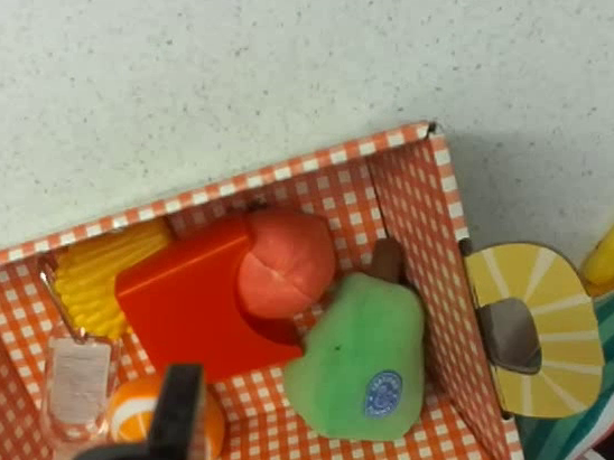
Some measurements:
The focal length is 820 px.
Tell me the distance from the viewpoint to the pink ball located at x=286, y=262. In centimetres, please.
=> 36.5
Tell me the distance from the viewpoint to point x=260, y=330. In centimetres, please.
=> 38.8
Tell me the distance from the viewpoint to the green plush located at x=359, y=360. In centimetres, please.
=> 38.0
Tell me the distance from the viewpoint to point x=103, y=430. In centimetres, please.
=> 43.6
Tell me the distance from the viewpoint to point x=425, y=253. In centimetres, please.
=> 36.1
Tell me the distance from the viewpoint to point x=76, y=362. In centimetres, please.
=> 42.4
